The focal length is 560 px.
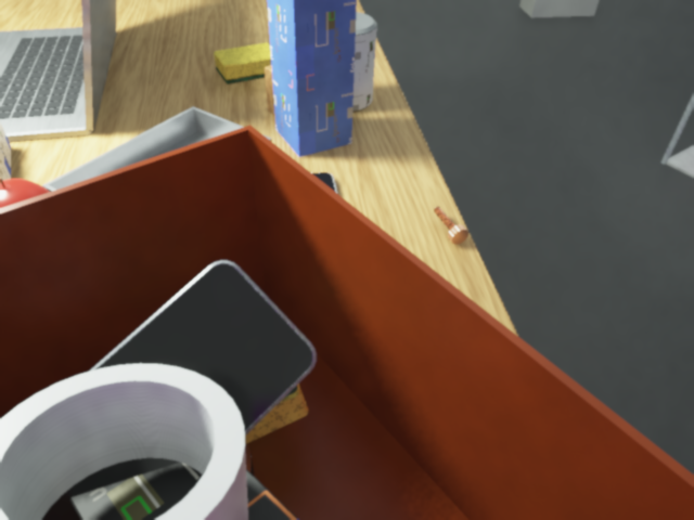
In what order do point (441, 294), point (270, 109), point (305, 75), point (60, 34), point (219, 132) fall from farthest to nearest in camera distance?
point (60, 34), point (270, 109), point (219, 132), point (305, 75), point (441, 294)

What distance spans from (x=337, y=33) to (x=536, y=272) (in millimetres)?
1138

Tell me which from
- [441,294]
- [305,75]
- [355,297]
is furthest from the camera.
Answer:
[305,75]

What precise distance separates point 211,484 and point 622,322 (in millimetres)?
1446

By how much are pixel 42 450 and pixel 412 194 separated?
46.4 cm

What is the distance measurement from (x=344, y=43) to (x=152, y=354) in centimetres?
43.8

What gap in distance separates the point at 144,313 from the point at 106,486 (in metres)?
0.167

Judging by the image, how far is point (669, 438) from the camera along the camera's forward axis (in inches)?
46.98

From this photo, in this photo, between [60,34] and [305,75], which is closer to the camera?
[305,75]

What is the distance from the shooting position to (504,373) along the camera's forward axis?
0.267 metres

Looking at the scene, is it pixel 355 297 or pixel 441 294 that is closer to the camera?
pixel 441 294

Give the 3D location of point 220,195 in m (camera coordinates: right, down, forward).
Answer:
(-0.090, -0.046, 0.402)

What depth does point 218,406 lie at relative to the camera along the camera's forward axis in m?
0.233

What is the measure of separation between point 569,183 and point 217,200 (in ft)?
5.630

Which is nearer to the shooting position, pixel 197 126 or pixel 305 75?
pixel 305 75

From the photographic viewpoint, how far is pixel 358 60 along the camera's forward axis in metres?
0.705

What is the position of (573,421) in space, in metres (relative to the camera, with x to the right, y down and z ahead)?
(0.098, 0.070, 0.243)

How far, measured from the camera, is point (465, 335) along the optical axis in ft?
0.918

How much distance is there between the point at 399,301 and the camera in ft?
1.042

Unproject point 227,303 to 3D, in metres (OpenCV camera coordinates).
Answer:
(-0.063, 0.023, 0.295)

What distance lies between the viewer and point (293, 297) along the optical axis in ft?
1.460

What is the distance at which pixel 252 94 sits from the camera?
0.788 meters

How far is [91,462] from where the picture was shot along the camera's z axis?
0.255m
